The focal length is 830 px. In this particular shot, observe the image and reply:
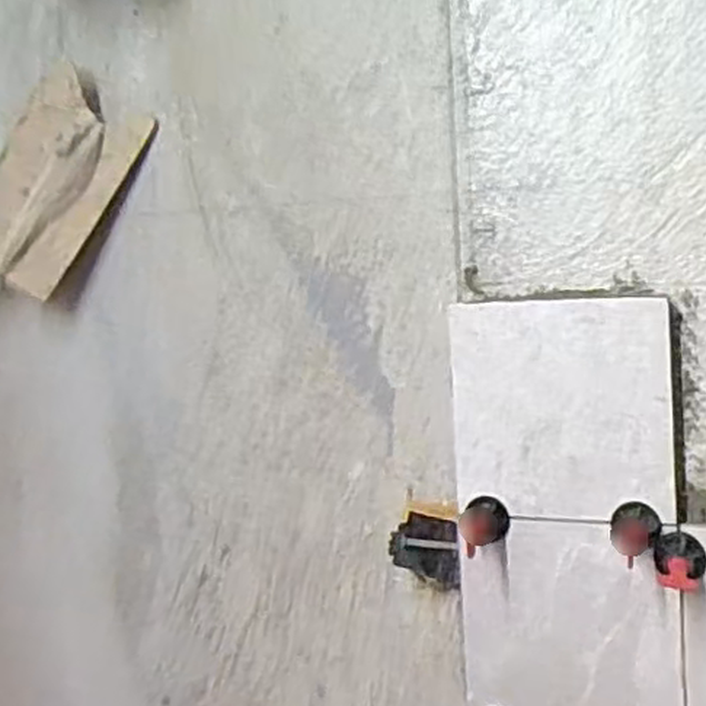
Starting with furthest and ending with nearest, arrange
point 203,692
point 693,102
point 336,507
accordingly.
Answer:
1. point 203,692
2. point 336,507
3. point 693,102

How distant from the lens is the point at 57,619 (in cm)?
78.1

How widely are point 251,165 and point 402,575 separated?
1.097 ft

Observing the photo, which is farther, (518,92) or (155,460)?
(155,460)

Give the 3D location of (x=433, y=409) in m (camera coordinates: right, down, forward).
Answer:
(0.059, 0.041, 0.614)

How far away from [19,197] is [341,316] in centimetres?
27.5

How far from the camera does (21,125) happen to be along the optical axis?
2.281 ft

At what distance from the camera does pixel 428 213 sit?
23.52 inches

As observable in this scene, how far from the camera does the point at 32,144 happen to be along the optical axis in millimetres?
683

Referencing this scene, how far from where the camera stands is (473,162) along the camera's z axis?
575mm

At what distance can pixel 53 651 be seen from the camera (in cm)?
78.3

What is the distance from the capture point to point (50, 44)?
0.69m

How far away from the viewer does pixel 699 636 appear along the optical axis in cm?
53.8

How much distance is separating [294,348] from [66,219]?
211mm

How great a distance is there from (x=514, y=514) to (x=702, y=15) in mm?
355

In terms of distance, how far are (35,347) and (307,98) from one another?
321 mm

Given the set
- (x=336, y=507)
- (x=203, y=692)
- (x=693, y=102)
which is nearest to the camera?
(x=693, y=102)

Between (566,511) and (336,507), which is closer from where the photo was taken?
(566,511)

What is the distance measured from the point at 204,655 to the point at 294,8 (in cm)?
52.1

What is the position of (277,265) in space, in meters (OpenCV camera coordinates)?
(-0.058, -0.068, 0.653)

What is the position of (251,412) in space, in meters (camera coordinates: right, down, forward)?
(-0.079, 0.046, 0.676)

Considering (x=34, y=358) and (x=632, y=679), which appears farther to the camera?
(x=34, y=358)

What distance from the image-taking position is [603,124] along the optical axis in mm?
538
